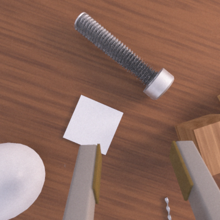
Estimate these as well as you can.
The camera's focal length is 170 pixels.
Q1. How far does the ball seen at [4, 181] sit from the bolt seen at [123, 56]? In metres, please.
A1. Estimated: 0.145 m.

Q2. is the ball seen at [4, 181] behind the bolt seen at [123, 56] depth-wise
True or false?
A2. false

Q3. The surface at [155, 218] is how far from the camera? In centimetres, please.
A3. Its depth is about 18.7 cm.

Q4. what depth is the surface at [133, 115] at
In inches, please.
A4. 7.4 in from the camera.

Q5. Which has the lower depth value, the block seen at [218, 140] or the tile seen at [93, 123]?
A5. Should be the block.

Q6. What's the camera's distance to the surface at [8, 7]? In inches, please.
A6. About 7.3 in from the camera.

